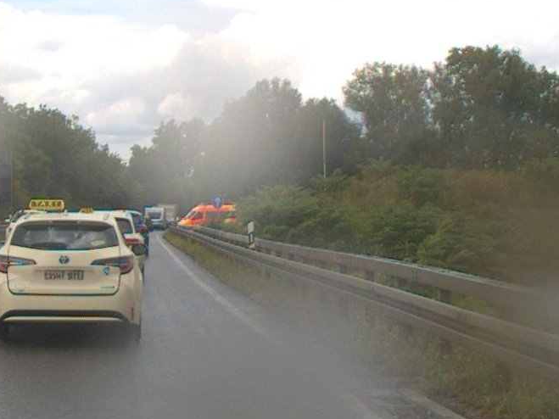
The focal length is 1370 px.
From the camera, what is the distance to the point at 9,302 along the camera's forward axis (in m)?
14.5

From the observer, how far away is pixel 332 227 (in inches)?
2167

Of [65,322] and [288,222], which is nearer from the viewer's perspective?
[65,322]

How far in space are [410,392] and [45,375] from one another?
10.9 ft

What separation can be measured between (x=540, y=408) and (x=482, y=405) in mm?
1003

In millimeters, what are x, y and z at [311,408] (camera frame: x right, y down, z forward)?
(249, 1489, 10835)

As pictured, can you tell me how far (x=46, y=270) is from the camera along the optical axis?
14.5 m

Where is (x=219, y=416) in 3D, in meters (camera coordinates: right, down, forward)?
(-0.46, 1.50, 10.38)

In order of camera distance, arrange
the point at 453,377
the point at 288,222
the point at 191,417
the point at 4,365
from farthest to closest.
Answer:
the point at 288,222, the point at 4,365, the point at 453,377, the point at 191,417

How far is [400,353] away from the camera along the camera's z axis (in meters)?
14.5

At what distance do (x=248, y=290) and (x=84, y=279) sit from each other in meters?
11.5

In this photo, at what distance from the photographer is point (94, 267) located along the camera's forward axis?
14.6m

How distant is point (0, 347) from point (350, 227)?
42.7m

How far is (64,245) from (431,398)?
4724 mm

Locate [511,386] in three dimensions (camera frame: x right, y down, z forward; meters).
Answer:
(1.95, 1.43, 11.89)

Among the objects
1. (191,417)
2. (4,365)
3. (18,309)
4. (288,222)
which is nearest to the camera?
(191,417)

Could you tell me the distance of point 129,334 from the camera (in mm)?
14807

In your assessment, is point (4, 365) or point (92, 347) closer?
point (4, 365)

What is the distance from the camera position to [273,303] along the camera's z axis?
22.2m

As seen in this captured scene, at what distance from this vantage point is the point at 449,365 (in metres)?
13.2

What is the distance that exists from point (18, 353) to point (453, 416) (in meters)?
5.81

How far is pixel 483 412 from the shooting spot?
11060mm
